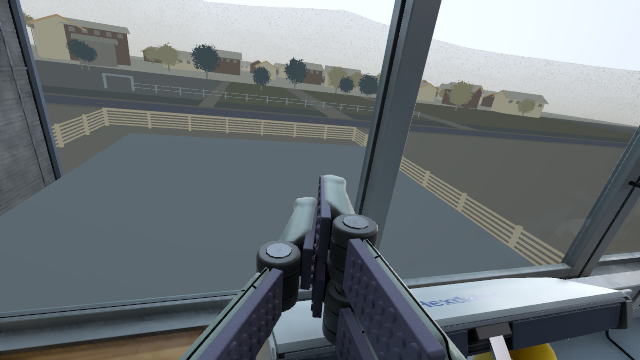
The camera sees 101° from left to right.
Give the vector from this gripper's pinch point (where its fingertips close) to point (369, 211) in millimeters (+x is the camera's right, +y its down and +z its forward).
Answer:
(104, 42, 428)

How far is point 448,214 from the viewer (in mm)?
4040

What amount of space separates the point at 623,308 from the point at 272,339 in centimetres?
23.7

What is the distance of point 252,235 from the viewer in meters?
2.934

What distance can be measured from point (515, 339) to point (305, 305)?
0.412ft

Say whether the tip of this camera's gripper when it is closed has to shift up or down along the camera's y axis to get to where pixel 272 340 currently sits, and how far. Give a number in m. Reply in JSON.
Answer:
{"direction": "down", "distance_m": 0.052}

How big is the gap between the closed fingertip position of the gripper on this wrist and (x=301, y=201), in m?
0.015

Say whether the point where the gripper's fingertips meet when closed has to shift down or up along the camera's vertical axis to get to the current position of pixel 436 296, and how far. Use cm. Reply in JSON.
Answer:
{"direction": "down", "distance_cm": 5.7}

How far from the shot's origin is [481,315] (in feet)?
0.497

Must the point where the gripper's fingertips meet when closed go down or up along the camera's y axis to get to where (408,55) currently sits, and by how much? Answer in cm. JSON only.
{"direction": "up", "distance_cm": 23.1}

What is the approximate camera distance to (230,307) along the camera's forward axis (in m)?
0.068

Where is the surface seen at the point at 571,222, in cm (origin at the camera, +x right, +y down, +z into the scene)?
(1082.6, 182.9, 1153.1)

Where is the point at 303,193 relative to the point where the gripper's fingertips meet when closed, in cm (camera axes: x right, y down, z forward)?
(-25.0, 18.3, 395.5)

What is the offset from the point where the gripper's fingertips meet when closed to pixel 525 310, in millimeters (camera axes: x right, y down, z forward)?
(124, 55, 31)

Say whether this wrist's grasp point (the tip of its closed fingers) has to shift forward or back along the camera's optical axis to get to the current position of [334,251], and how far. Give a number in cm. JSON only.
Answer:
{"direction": "back", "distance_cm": 4.3}

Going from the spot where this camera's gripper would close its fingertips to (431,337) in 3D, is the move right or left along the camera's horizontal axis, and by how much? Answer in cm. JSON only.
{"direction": "right", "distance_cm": 2.2}

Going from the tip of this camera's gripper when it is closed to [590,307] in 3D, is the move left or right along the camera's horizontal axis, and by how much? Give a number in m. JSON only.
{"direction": "right", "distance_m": 0.176}

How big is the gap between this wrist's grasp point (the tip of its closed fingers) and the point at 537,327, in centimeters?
15.1

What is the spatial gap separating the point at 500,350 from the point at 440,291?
0.174ft

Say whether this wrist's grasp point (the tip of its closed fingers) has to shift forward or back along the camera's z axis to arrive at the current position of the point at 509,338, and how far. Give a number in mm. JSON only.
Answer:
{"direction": "forward", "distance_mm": 29}
